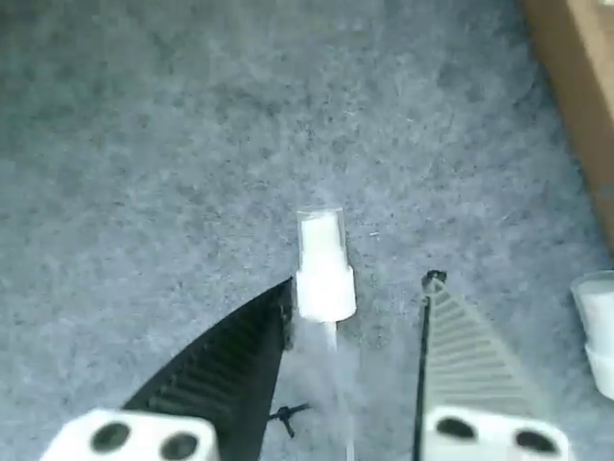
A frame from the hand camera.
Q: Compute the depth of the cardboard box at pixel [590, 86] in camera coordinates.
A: 116 mm
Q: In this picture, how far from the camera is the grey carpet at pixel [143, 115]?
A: 179 mm
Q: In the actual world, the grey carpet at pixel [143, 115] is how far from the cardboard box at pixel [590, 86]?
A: 157 mm
